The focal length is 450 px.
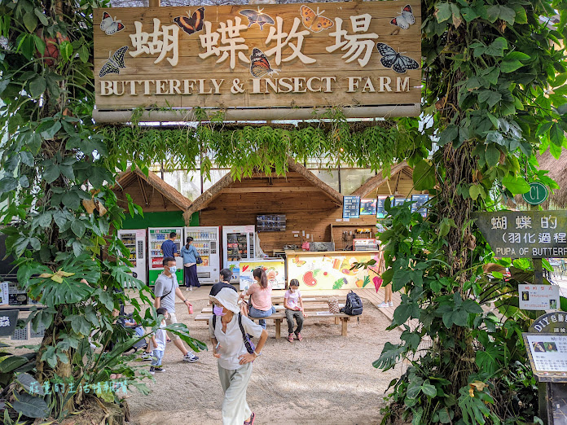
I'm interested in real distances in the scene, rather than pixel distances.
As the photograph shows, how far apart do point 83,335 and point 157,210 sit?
9687 mm

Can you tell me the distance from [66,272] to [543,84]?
12.2ft

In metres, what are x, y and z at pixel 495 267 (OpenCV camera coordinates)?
(1.62, 0.42, 3.45)

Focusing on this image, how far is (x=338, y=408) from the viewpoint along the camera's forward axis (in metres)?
4.71

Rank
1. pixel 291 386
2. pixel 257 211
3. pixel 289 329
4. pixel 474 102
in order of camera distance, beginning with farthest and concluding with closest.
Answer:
pixel 257 211 → pixel 289 329 → pixel 291 386 → pixel 474 102

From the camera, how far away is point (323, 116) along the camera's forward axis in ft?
12.0

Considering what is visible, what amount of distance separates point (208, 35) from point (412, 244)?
2.33m

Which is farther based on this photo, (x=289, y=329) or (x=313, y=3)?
(x=289, y=329)

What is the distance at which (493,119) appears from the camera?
9.78 ft

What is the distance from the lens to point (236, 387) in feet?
12.3

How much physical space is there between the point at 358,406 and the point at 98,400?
8.46ft

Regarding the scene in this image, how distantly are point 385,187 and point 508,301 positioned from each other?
1037 centimetres

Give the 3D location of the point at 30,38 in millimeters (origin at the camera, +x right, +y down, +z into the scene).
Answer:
(-1861, -1280, 3326)

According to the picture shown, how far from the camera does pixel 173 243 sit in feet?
37.7

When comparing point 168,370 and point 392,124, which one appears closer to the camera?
point 392,124

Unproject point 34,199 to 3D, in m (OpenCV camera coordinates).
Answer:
(-2.00, -0.11, 3.64)

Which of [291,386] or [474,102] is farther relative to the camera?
[291,386]

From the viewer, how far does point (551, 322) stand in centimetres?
306

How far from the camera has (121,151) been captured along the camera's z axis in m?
3.70

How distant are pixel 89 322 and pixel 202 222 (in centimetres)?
974

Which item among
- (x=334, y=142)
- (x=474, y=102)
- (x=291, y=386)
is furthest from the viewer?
(x=291, y=386)

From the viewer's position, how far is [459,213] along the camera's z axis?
342 cm

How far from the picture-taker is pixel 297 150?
3.81 m
